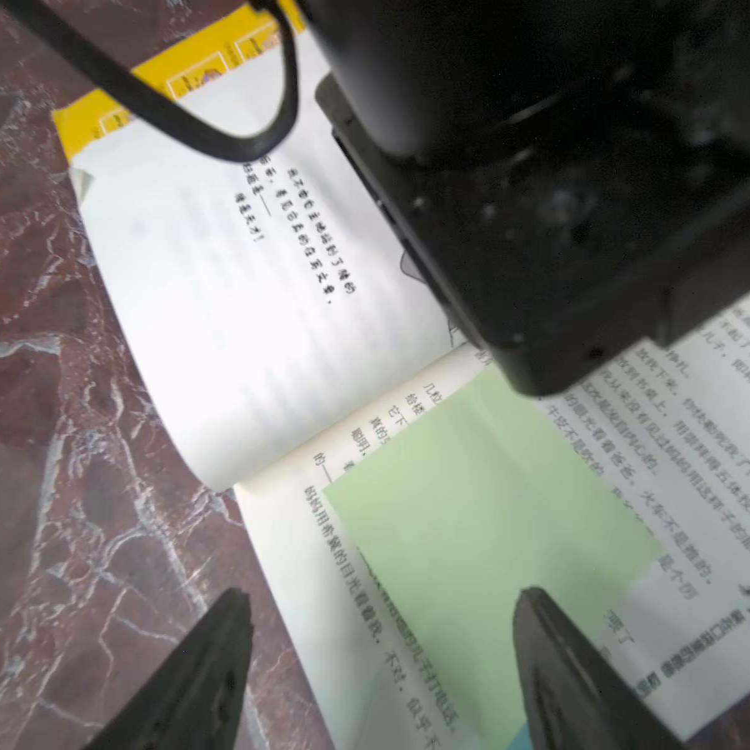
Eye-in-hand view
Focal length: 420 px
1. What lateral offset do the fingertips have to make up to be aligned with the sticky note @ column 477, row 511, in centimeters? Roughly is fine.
3 centimeters to the right.
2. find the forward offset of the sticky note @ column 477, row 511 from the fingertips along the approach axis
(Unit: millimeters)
Around 47 millimeters to go.
